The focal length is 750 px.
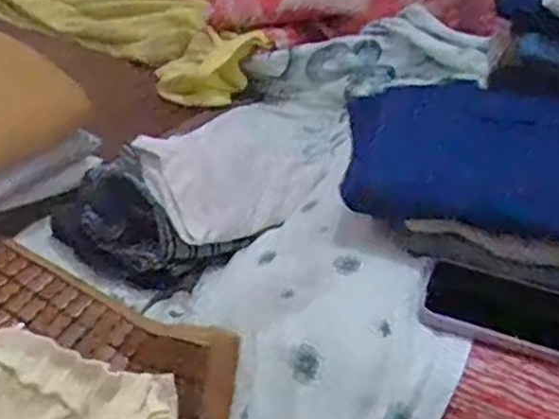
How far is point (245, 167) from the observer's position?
726 millimetres

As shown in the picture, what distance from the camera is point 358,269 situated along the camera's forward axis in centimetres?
57.4

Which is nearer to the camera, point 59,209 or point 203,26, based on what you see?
point 59,209

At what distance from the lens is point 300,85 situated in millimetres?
1056

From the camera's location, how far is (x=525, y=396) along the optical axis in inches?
19.84

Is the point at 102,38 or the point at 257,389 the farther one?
the point at 102,38

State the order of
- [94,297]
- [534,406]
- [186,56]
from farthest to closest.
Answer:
[186,56], [94,297], [534,406]

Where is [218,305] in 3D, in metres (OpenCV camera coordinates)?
(-0.051, 0.079, 0.609)

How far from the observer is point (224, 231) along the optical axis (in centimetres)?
67.5

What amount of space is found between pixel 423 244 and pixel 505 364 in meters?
0.117

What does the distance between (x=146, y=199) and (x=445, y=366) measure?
0.302 meters

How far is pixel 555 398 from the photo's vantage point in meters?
0.502

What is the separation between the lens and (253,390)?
21.06 inches

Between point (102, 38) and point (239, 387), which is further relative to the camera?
point (102, 38)

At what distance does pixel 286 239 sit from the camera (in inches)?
25.69

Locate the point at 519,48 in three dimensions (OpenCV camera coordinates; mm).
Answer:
(214, -144, 692)

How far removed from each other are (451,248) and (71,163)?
0.388 metres

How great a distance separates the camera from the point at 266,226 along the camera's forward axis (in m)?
0.697

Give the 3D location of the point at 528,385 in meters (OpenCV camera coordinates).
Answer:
(0.165, 0.118, 0.510)

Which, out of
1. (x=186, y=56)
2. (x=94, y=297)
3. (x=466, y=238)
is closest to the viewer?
(x=466, y=238)

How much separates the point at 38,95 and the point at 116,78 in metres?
0.520

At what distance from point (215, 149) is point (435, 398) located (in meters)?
0.319

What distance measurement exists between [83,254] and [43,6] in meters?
0.726
